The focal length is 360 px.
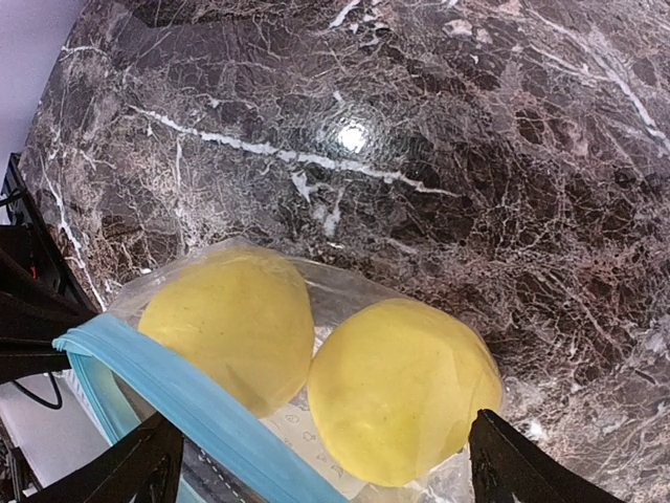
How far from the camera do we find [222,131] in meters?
0.228

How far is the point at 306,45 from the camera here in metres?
0.203

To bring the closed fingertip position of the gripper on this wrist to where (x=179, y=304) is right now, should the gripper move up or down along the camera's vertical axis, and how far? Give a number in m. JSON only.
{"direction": "up", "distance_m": 0.035}

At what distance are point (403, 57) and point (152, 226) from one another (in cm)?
21.3

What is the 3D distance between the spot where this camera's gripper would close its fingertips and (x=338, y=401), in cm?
2.1

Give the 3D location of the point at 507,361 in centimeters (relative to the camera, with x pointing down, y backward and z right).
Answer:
(5.5, -16.1, 9.2)

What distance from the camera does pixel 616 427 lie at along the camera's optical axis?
13.4 cm

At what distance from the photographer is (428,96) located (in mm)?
175

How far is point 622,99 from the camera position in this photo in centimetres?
13.2

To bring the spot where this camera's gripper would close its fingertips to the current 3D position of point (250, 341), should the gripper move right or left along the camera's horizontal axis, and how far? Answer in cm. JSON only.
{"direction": "left", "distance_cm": 2.4}

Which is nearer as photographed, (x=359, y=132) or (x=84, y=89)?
(x=359, y=132)

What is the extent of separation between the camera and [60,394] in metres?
0.327

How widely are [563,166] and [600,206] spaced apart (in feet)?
0.092

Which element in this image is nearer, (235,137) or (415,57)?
(415,57)

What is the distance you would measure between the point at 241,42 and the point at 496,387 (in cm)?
25.9

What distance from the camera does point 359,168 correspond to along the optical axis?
19.1cm

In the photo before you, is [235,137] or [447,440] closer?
[447,440]

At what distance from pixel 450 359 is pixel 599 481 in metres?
0.150

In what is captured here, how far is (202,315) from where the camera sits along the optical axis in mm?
107

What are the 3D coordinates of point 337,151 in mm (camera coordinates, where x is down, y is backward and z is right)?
(-56, -196, 7)

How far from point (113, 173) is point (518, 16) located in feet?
1.083

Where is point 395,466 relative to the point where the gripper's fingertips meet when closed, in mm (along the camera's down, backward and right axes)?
(20, -11, 23)

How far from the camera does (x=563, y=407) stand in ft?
0.484

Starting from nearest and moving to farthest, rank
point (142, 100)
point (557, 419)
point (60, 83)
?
point (557, 419)
point (142, 100)
point (60, 83)

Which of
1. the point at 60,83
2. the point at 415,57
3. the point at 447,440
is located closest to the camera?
the point at 447,440

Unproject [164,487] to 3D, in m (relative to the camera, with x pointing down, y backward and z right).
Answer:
(0.066, -0.079, -0.045)

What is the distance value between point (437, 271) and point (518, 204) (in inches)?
2.12
